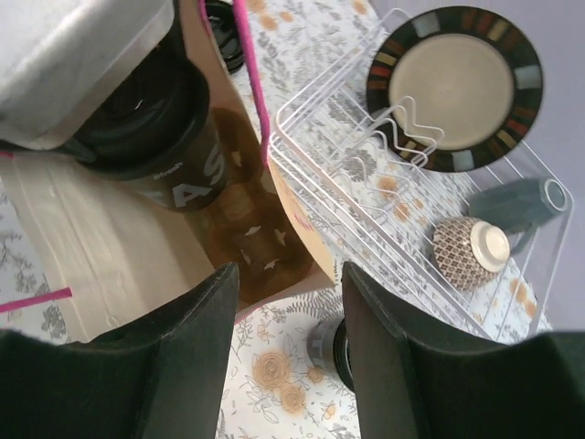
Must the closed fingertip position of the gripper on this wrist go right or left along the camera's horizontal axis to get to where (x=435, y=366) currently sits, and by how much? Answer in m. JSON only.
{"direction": "right", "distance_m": 0.022}

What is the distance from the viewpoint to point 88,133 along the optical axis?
192 millimetres

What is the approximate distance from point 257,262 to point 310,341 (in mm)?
116

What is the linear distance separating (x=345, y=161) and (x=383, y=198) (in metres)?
0.080

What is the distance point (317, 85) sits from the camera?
55.8 centimetres

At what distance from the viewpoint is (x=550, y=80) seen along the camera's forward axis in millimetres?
508

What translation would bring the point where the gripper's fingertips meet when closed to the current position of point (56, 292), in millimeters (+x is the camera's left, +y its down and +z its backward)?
(115, 15, -26)

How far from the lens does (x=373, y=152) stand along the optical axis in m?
0.563

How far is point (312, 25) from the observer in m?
0.590

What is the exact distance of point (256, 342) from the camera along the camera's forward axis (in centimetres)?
41.5

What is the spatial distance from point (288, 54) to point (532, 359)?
1.923 feet

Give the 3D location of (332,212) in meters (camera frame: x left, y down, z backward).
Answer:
(-0.054, -0.015, -0.495)

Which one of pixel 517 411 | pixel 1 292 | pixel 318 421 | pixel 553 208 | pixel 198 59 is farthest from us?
pixel 553 208

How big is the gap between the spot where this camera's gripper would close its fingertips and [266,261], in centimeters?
26.9

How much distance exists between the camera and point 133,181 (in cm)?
21.1

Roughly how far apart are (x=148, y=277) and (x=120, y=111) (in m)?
0.108

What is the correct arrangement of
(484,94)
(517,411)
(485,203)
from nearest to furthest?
(517,411), (484,94), (485,203)

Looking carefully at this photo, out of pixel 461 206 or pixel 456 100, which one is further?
pixel 461 206

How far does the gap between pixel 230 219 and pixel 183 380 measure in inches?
13.22

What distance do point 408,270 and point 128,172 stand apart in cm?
43.1

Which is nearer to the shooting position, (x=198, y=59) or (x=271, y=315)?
(x=198, y=59)

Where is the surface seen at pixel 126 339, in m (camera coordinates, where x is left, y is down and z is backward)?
(0.033, 0.023, -0.071)

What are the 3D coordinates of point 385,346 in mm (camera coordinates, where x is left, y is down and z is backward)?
(-21, 27, -79)

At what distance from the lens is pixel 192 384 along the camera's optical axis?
0.083 meters

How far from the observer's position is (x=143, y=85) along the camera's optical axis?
19.9 centimetres

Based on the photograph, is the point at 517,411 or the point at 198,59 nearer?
the point at 517,411

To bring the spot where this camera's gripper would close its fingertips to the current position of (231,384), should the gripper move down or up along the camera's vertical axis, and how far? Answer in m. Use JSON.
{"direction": "down", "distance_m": 0.158}
